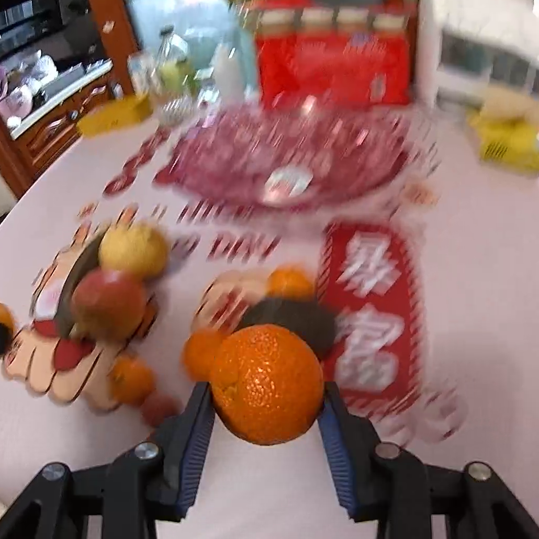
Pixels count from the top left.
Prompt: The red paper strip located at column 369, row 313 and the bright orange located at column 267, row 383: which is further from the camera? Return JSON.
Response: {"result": "red paper strip"}

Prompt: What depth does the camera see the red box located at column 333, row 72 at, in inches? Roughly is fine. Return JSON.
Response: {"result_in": 17}

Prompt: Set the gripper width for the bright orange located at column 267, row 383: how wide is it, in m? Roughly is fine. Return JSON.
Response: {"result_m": 0.04}

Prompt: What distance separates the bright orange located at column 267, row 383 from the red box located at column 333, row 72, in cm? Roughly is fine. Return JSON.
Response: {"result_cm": 57}

